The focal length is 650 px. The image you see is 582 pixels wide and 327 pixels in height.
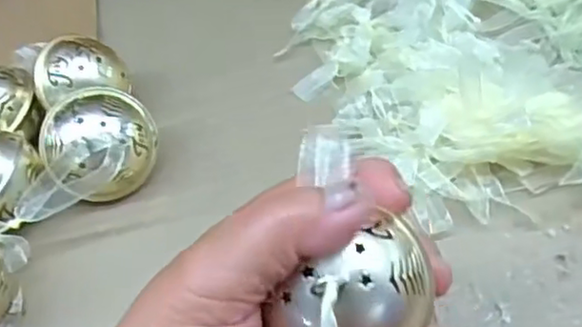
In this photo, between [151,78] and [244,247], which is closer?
[244,247]

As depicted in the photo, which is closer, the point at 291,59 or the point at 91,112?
the point at 91,112

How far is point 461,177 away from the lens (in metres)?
0.34

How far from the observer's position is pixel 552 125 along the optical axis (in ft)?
1.05

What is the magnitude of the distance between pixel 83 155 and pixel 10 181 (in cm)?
3.9

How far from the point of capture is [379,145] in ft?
1.16

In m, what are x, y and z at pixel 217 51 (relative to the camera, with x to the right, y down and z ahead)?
(-0.049, -0.075, 0.433)

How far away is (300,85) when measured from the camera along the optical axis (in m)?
0.41

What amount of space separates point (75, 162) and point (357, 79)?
174 mm

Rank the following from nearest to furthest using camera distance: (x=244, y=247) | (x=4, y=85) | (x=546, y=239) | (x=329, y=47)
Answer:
(x=244, y=247), (x=546, y=239), (x=4, y=85), (x=329, y=47)

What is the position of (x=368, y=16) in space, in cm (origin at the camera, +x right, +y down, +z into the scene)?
(5.1, -9.6, 42.1)

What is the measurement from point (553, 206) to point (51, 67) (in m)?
0.29

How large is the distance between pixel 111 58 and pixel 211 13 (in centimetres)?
9.9

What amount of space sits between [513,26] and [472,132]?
0.370 feet

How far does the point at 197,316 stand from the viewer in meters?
0.19

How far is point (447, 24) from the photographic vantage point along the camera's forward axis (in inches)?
15.90

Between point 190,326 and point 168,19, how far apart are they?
0.32m

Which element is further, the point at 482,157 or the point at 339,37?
the point at 339,37

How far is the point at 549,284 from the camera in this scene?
310 mm

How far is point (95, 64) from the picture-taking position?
383mm

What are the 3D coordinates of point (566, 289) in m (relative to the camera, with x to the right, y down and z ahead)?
(0.131, 0.060, 0.308)

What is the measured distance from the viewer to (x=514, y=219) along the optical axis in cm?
32.8

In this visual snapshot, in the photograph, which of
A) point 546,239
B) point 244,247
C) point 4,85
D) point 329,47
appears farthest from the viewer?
point 329,47
